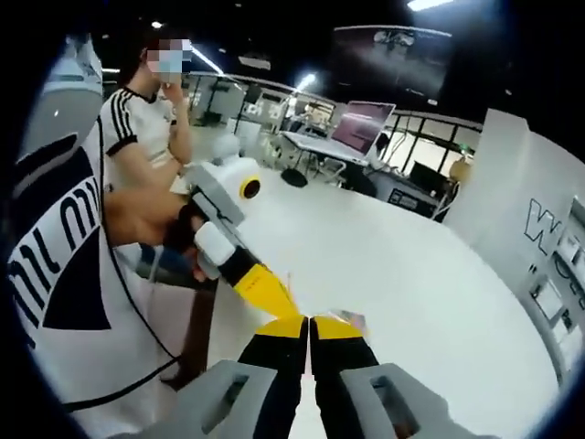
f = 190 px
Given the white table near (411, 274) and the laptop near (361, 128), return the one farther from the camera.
laptop

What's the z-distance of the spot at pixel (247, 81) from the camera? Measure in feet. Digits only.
13.8

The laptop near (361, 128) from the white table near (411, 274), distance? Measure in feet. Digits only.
1.9

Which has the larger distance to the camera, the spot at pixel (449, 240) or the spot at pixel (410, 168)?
spot at pixel (410, 168)

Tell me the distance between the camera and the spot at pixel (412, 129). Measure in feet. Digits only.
11.8

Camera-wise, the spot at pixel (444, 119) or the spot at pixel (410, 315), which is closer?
spot at pixel (410, 315)

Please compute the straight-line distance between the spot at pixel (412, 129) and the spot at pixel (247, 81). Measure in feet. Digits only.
15.1

